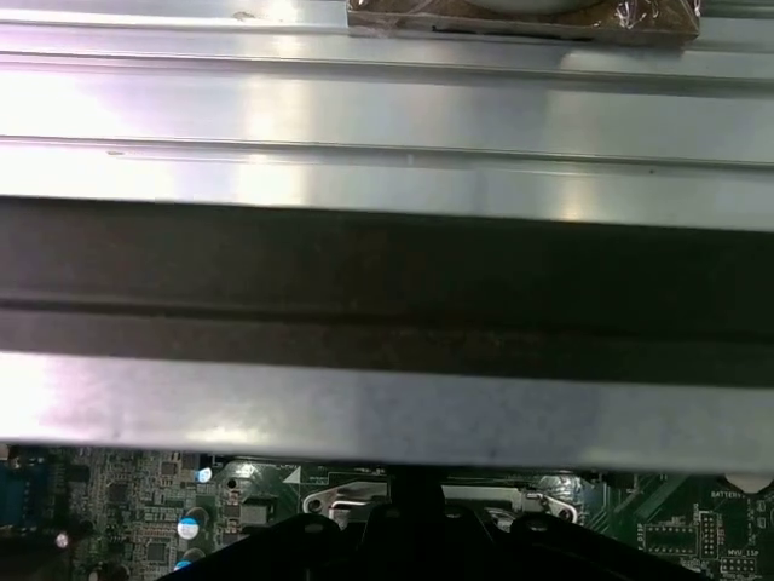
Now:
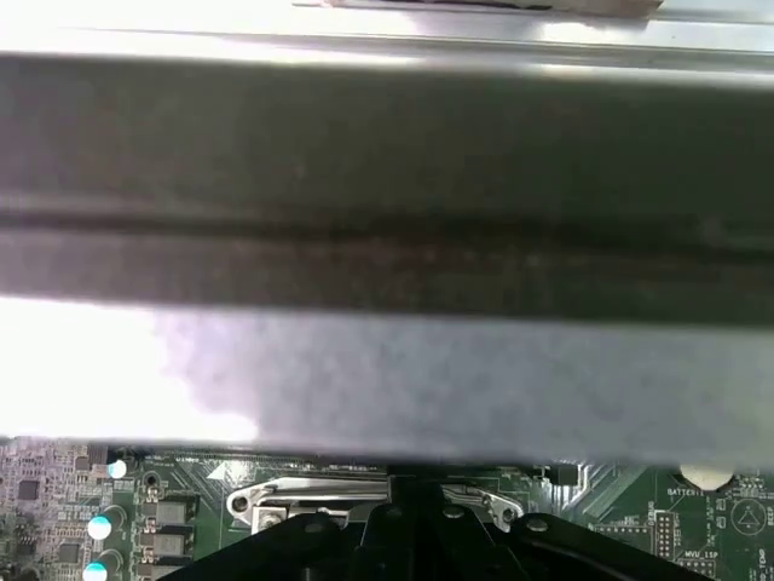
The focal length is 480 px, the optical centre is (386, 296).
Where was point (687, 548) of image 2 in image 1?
[730, 547]
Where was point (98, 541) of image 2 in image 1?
[183, 541]
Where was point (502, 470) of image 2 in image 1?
[558, 473]
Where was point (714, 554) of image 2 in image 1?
[755, 553]
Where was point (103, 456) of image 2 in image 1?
[195, 463]
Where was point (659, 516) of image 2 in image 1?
[704, 516]
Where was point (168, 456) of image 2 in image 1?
[248, 462]
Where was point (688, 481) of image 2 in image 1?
[731, 484]
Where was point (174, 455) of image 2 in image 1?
[253, 461]
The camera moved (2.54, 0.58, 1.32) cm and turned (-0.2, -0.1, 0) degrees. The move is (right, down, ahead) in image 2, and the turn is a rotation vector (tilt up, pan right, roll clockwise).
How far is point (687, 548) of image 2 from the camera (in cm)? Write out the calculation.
Same point in image 1: (730, 547)
Lens distortion: small
Without the rotation = (730, 547) rotated by (0.2, 0.1, 0) degrees = (731, 545)
Shift in x = 731 - 687 = 44 px
Pixels from centre = 731 - 386 = 345 px
Depth = (focal length * move right - pixels from centre * move ahead) / shift = (480 * 2.54 - 345 * 1.32) / 44 = (1219.2 - 455.4) / 44 = 763.8 / 44 = 17.4 cm
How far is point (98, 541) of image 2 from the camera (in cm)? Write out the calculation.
Same point in image 1: (183, 541)
Lens distortion: small
Without the rotation = (183, 541) rotated by (0.2, 0.1, 0) degrees = (184, 539)
Shift in x = 184 - 98 = 86 px
Pixels from centre = 184 - 386 = -202 px
Depth = (focal length * move right - pixels from centre * move ahead) / shift = (480 * 2.54 - (-202) * 1.32) / 86 = (1219.2 - (-266.64)) / 86 = 1485.84 / 86 = 17.3 cm
